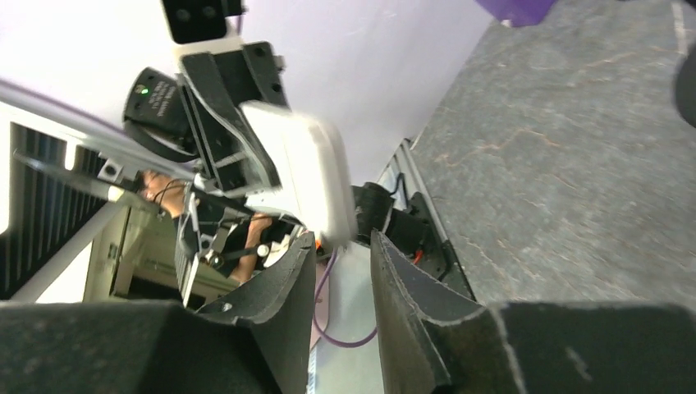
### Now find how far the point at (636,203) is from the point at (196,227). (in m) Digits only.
0.739

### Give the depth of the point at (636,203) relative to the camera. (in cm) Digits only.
28.2

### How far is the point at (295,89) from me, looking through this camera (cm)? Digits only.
73.8

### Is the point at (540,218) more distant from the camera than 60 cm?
No.

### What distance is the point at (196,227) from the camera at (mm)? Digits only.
764

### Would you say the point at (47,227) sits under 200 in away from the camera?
Yes.

